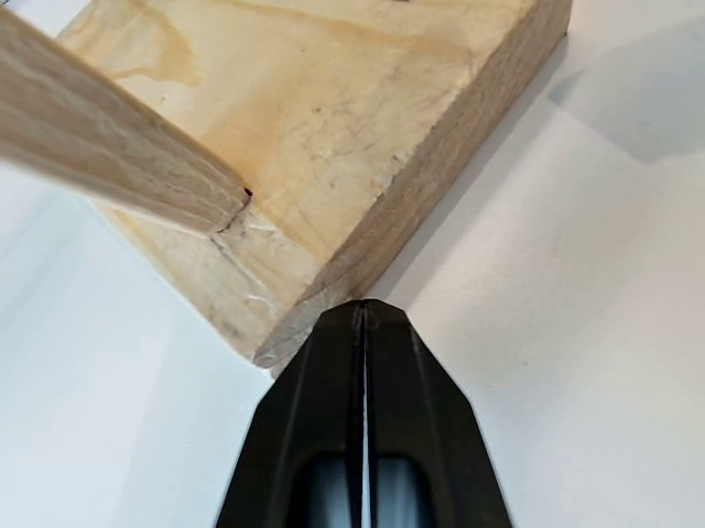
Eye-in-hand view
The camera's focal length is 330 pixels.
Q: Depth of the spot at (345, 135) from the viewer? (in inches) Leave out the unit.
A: 3.4
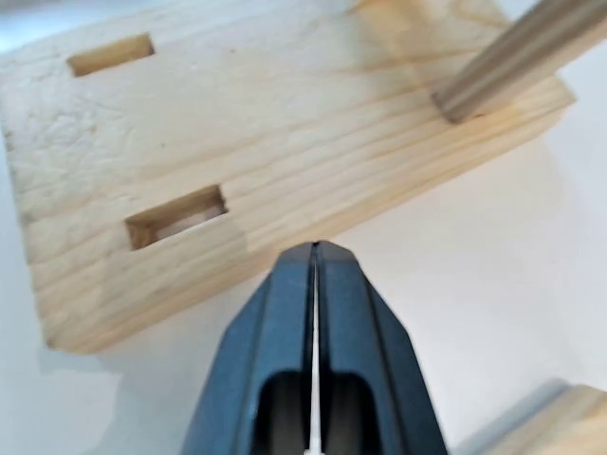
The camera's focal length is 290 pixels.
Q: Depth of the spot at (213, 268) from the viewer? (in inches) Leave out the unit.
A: 4.1
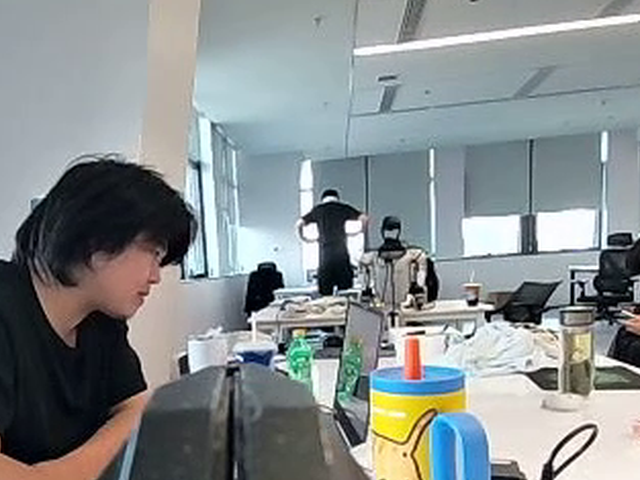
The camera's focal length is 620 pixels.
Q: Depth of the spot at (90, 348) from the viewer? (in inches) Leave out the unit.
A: 36.5
